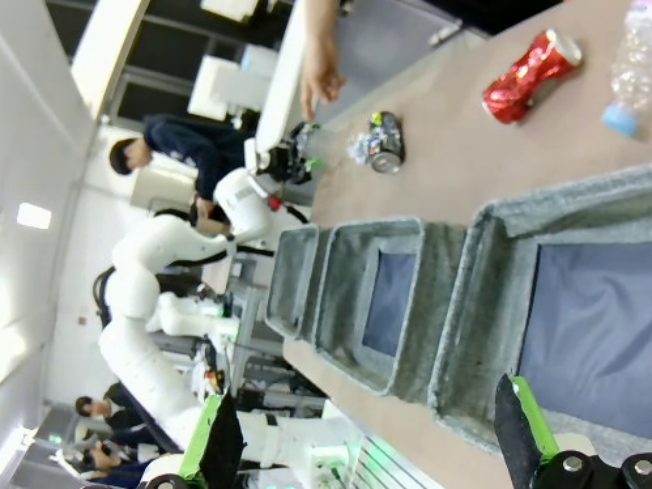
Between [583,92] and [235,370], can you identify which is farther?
[235,370]

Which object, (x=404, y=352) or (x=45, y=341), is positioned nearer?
(x=404, y=352)

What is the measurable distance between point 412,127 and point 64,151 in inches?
190.16

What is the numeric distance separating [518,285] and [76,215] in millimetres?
5930

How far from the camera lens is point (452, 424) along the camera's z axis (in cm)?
40.2

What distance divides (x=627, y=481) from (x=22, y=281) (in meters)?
4.82

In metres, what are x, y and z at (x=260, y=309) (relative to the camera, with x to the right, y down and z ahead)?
(-0.345, 0.337, 2.472)

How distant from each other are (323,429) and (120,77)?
17.851 ft

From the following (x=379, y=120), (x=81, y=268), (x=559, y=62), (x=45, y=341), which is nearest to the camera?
(x=559, y=62)

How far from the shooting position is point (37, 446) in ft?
12.55

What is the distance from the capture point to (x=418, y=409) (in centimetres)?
59.0

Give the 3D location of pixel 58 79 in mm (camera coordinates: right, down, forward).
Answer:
(-2481, -1551, 3752)

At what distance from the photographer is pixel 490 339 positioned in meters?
0.46

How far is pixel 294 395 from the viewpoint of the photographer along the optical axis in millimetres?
2602

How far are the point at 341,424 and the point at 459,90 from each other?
784 millimetres

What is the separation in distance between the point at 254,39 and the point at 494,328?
5.64 meters

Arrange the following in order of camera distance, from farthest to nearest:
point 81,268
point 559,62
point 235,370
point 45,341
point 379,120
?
point 81,268 → point 45,341 → point 235,370 → point 379,120 → point 559,62

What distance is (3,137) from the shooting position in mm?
2882

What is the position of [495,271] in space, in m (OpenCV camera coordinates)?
(0.175, 0.026, 0.470)

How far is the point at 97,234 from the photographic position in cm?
543.3

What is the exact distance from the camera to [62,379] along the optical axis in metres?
4.98

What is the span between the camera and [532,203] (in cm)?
39.1

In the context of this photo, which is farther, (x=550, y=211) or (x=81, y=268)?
(x=81, y=268)
